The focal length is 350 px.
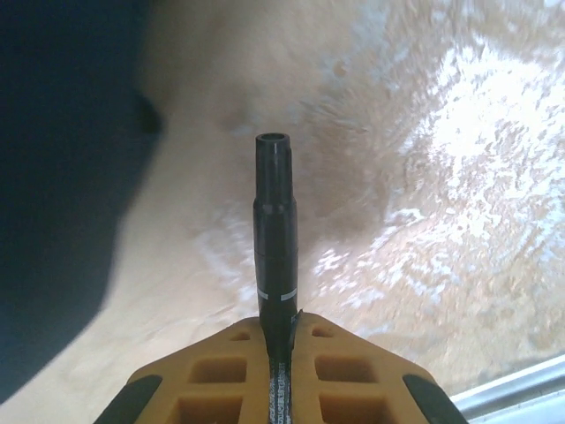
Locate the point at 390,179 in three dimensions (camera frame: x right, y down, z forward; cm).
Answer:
(3.0, -0.9, 9.6)

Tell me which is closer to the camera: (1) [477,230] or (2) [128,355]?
(1) [477,230]

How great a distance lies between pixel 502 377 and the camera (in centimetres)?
12.6

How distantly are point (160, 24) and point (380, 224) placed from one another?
0.264ft

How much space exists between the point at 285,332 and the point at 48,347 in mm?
135

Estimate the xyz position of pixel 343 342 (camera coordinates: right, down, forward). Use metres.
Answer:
(0.013, 0.029, 0.077)

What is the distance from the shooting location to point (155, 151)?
0.336 feet

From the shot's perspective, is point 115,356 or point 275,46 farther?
point 115,356

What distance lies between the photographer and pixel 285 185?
74 mm

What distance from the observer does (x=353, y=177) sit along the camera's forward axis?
0.319ft

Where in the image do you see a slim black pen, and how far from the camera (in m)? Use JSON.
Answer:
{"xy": [274, 230], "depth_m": 0.077}

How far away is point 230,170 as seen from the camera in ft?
0.335

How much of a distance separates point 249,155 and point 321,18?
0.129ft

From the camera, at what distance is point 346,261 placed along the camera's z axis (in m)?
0.111

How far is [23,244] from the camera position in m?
0.128

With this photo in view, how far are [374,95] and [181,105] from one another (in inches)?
2.03

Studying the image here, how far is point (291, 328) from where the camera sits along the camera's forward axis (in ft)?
0.280
